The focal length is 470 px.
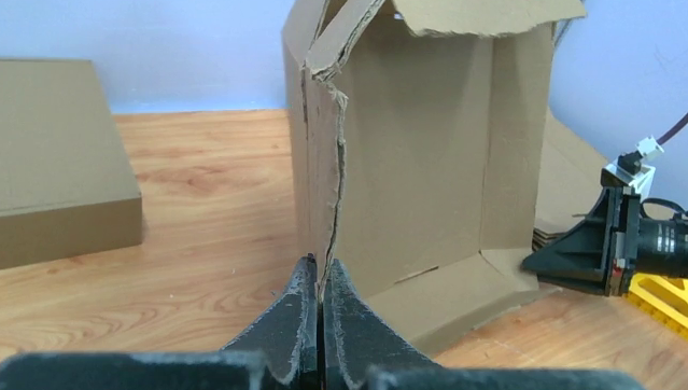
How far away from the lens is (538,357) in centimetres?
46.6

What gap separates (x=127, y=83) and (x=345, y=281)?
576mm

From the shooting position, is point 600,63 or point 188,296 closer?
point 188,296

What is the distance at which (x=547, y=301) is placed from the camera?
1.765 feet

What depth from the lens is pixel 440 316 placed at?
41.2 centimetres

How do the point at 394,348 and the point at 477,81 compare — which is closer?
the point at 394,348

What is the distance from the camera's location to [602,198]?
1.611 feet

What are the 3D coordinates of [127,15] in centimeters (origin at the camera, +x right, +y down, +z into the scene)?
(-25.7, -21.2, 54.6)

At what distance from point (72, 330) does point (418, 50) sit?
1.124 ft

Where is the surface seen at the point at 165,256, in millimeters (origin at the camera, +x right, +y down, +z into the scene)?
(-170, 59, 433)

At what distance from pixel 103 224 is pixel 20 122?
5.55 inches

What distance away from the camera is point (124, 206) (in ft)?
1.308

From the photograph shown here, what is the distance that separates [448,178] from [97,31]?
1.441 ft

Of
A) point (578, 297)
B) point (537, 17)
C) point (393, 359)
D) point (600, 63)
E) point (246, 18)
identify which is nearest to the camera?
point (393, 359)

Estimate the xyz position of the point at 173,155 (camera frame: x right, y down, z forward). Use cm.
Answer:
(-20.7, -4.7, 55.8)

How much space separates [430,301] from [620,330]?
0.268 m

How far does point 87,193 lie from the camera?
1.269 feet

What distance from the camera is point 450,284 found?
44.4 centimetres

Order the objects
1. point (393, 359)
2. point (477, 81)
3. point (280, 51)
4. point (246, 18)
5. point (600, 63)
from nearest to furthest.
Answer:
point (393, 359), point (477, 81), point (246, 18), point (280, 51), point (600, 63)

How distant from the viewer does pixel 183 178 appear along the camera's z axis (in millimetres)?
529

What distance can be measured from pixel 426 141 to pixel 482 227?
5.60 inches

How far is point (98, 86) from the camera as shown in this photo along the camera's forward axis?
515 mm

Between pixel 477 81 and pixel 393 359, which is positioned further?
pixel 477 81
